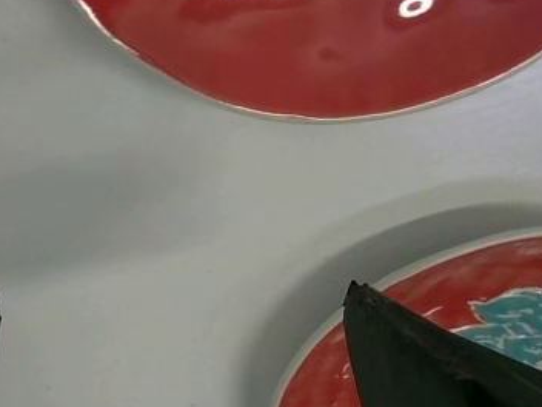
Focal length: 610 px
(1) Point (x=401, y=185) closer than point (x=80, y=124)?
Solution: nope
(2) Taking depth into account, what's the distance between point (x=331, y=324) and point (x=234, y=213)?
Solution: about 6.2 centimetres
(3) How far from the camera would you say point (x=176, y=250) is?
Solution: about 25.8 centimetres
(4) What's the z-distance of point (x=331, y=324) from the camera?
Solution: about 25.8 centimetres
